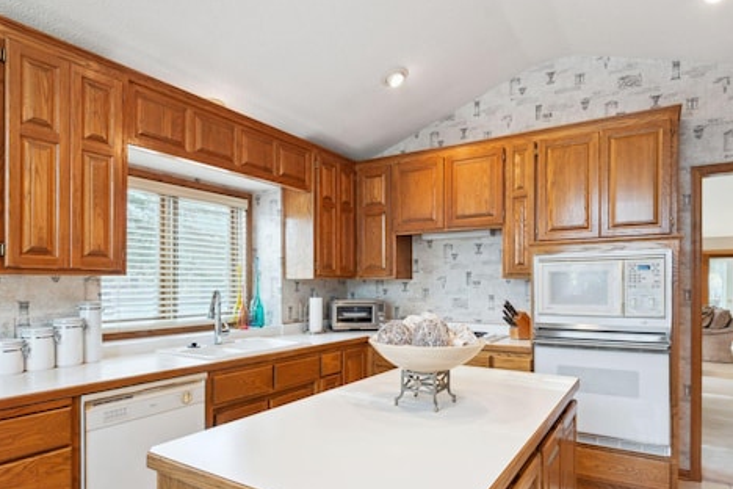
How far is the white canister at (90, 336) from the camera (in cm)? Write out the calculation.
Edge pixels: (89, 301), (94, 362)
True size ≈ 31.9 cm
Size in the image = √((94 − 89)² + (362 − 301)²) = 61 px
Focal length ≈ 490 px
Distance from the camera = focal length × true size ÷ size in the image = 490 × 31.9 ÷ 61 = 256.2 cm
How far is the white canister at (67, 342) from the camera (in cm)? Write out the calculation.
Edge pixels: (68, 317), (72, 366)
True size ≈ 24.6 cm
Size in the image = √((72 − 68)² + (366 − 317)²) = 49 px
Distance from the camera = focal length × true size ÷ size in the image = 490 × 24.6 ÷ 49 = 246.0 cm
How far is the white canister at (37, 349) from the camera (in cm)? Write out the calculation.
Edge pixels: (37, 326), (37, 371)
True size ≈ 21.7 cm
Size in the image = 371 − 326 = 45 px
Distance from the camera = focal length × true size ÷ size in the image = 490 × 21.7 ÷ 45 = 236.3 cm
